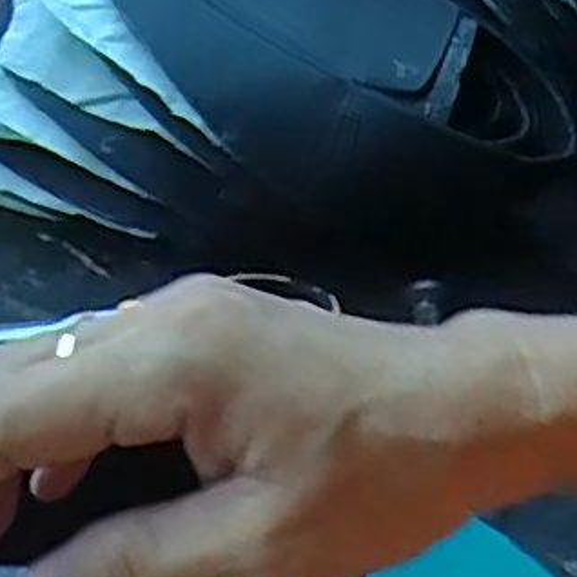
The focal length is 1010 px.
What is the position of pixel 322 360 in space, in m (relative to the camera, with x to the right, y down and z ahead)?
(0.008, 0.015, 0.224)

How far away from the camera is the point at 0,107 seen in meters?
0.542

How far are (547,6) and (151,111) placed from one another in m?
0.255

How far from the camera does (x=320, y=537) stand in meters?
0.221

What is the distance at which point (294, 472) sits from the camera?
8.59 inches

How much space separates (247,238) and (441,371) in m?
0.294

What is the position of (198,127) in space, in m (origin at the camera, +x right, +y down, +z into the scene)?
(-0.044, -0.079, 0.499)

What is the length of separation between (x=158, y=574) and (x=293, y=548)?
0.029 m

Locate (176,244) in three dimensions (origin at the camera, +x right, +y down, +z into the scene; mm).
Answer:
(-59, -24, 546)

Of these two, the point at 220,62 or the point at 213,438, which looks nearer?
the point at 213,438

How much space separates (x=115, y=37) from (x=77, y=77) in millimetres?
33

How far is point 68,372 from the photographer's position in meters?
0.220

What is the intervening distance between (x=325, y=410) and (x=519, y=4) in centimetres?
44.4

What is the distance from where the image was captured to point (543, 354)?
251 millimetres

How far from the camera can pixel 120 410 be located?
0.219 metres

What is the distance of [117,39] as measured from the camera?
1.659 feet

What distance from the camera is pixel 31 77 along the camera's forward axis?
1.759 ft

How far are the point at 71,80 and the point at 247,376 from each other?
1.146 feet

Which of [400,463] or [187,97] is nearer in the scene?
[400,463]

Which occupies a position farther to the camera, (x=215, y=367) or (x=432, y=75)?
(x=432, y=75)

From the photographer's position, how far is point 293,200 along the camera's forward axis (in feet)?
1.673
